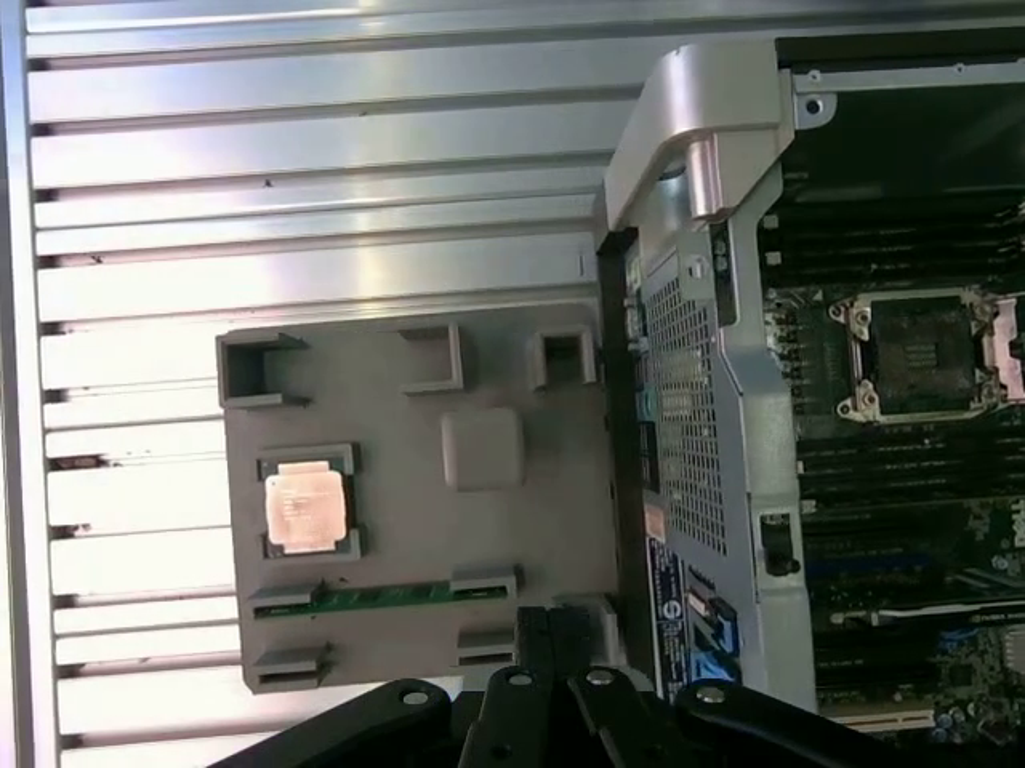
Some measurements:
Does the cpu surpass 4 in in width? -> no
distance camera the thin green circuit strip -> 13.8 in
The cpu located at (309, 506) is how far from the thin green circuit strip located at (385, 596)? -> 2.5 in
